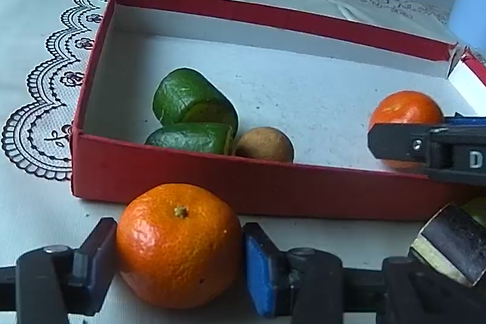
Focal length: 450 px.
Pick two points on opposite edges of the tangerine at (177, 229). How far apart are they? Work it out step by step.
Physical span: about 4.1 cm
Edge pixels: (175, 184), (182, 308)
Span in the image = sqrt((182 - 175)^2 + (308 - 184)^2) = 124 px
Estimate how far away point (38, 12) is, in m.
0.346
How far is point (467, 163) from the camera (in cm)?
14.5
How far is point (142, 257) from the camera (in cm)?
13.0
